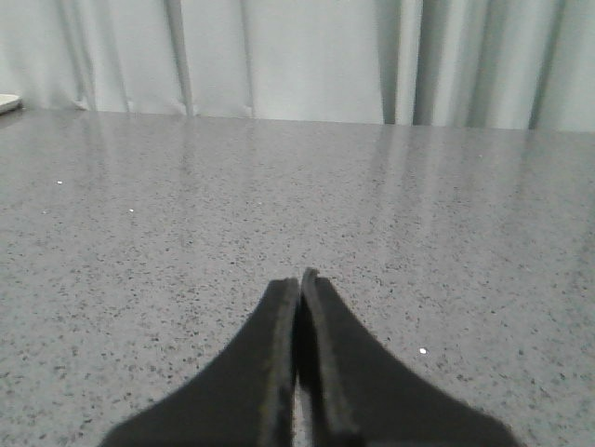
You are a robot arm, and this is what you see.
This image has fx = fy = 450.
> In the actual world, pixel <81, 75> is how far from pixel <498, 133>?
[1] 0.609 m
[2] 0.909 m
1
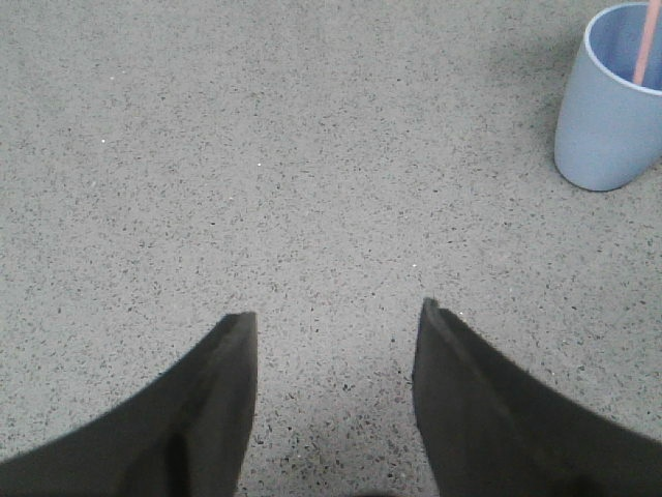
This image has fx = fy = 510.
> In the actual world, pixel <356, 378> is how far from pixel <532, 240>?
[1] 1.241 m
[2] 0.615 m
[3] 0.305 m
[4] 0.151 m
4
